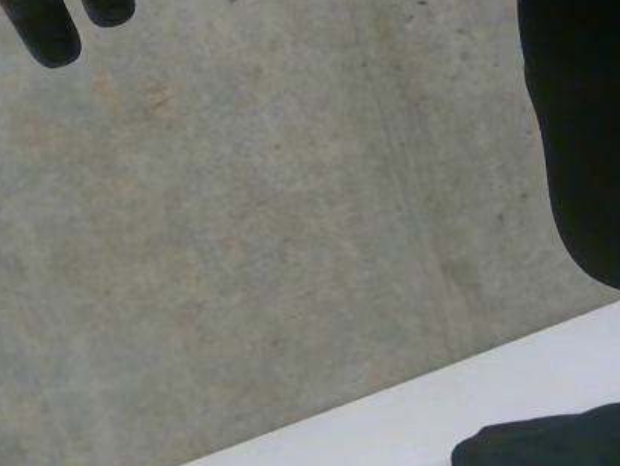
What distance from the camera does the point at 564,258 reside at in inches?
29.97

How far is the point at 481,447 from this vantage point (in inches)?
19.74

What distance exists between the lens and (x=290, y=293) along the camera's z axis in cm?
70.6

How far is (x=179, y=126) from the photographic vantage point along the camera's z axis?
0.656 metres

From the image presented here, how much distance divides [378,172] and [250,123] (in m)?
0.160

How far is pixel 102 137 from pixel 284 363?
33.5 cm

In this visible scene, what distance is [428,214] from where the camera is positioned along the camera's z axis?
722 millimetres

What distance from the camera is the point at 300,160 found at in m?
0.685

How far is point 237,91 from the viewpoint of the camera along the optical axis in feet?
2.170

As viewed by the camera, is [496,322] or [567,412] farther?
[496,322]

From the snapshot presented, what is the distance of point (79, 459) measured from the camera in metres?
0.689

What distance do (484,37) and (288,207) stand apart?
12.18 inches

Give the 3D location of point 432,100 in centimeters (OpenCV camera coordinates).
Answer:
(14.5, -15.7, 70.3)

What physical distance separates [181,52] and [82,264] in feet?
0.858

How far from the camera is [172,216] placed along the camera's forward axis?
0.668 m

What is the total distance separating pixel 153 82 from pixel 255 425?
1.365 ft

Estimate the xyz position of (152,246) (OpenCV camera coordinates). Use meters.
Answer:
(-0.179, 0.015, 0.669)

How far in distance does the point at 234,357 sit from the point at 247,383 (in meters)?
0.036

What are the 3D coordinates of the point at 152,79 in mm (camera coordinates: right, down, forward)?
(-175, -170, 643)
